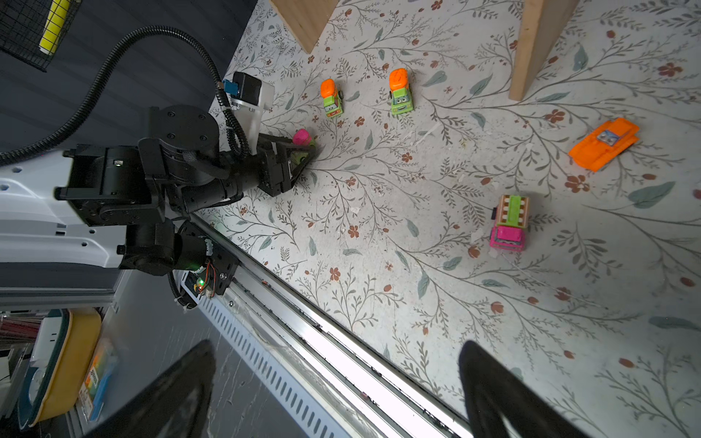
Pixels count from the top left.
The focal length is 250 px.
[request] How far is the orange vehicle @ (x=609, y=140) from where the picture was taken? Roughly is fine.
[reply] 22 cm
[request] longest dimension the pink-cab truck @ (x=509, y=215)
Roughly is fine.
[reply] 5 cm
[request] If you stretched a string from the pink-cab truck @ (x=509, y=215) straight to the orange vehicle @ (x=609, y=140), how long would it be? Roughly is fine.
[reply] 10 cm
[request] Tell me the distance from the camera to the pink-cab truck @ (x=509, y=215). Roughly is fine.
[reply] 24 cm
